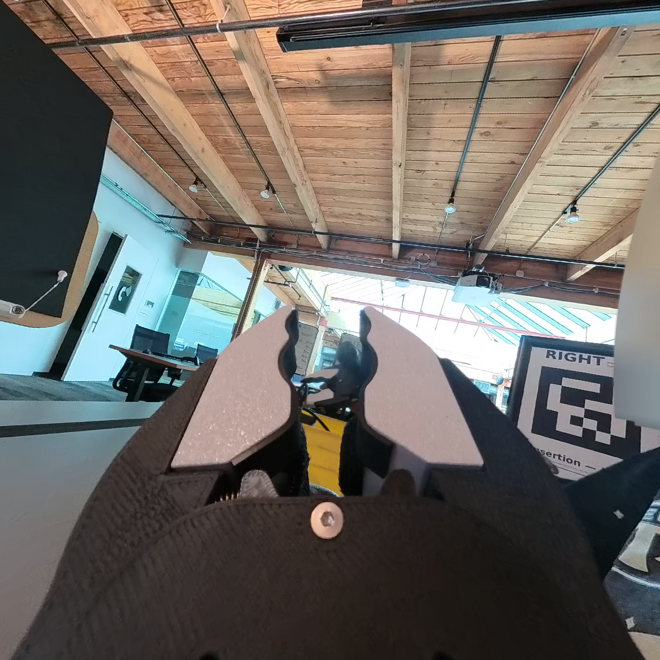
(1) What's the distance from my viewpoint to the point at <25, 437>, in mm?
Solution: Roughly 373 millimetres from the viewpoint.
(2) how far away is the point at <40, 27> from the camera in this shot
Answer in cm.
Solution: The depth is 265.7 centimetres.
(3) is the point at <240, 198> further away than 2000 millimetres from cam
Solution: Yes.
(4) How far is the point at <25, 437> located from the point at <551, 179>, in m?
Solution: Roughly 4.004 metres.
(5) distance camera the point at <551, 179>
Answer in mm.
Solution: Around 2831 millimetres.
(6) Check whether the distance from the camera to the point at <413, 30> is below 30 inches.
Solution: No.
